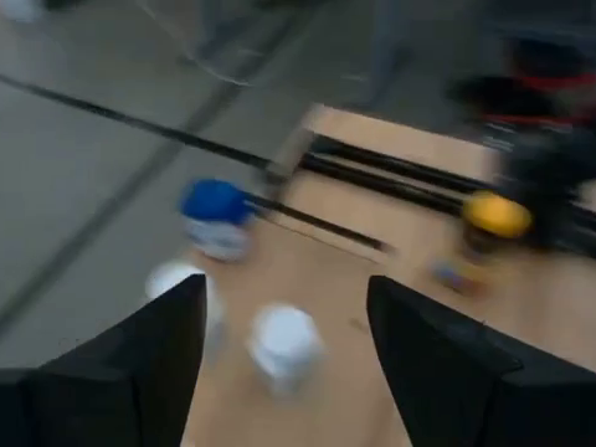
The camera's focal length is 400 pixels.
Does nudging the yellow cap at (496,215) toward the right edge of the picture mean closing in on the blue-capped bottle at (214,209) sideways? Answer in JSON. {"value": "no"}
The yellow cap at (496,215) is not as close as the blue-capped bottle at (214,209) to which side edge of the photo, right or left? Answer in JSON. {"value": "left"}
